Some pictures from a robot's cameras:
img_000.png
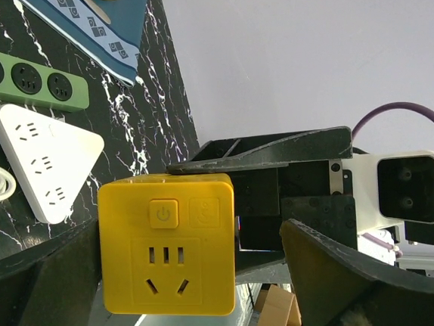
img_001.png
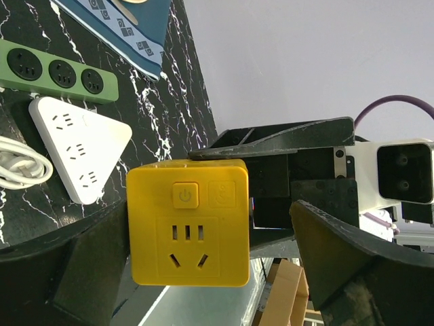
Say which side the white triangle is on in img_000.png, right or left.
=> Left.
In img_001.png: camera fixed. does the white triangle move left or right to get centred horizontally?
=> Right.
